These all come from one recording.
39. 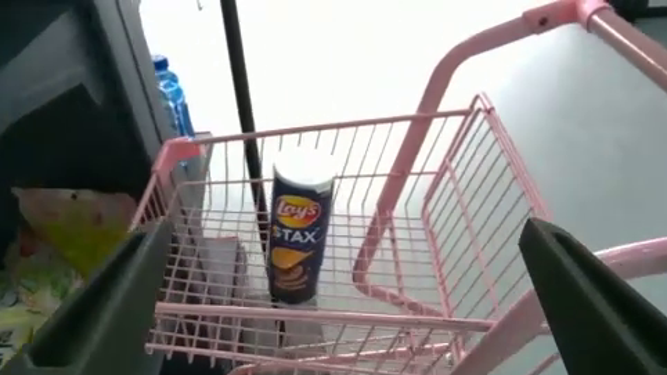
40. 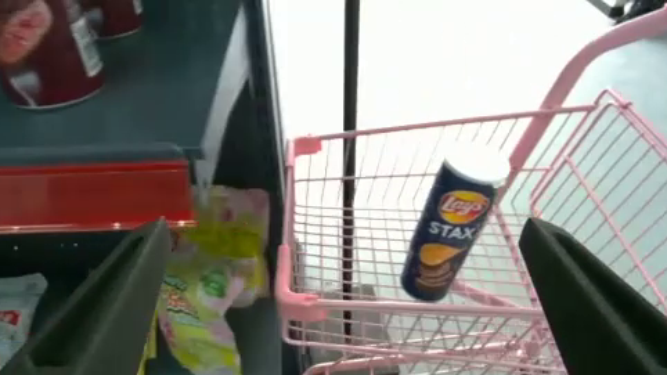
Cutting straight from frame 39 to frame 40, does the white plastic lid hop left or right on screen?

right

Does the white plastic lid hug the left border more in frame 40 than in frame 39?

no

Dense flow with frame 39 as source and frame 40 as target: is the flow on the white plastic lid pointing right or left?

right

